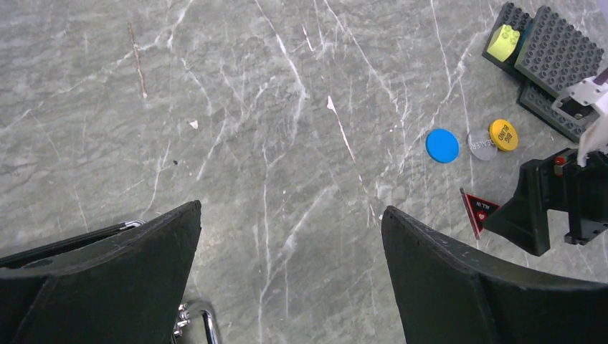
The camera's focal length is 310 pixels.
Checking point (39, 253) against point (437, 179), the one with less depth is point (39, 253).
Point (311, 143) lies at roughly 40 centimeters from the camera.
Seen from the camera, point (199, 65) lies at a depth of 39 centimeters.
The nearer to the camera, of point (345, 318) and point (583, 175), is point (583, 175).
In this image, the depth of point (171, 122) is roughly 37 centimeters.
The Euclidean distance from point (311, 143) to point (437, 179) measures 18 centimeters.
